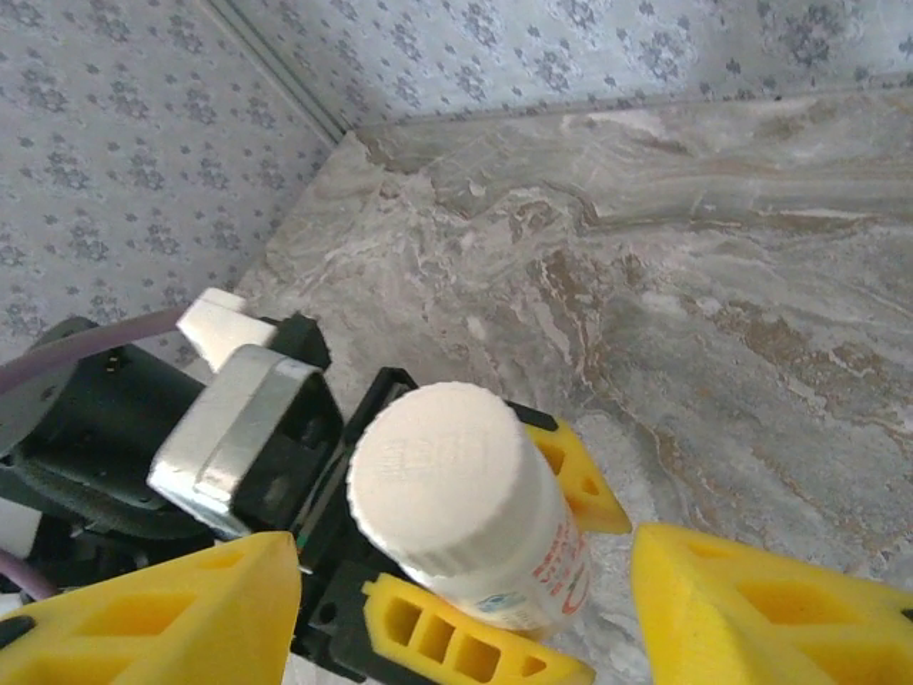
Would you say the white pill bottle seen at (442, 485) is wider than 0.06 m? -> no
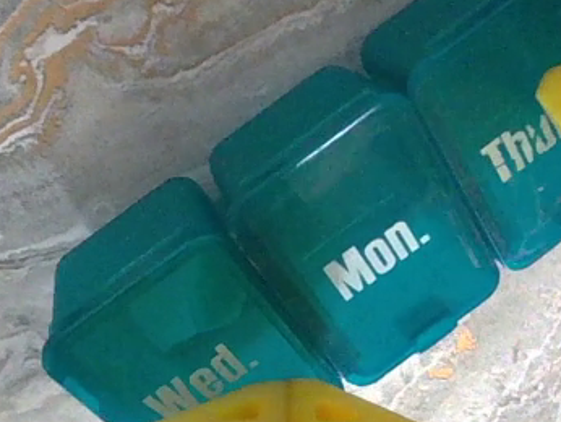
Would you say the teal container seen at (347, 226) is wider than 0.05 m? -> no
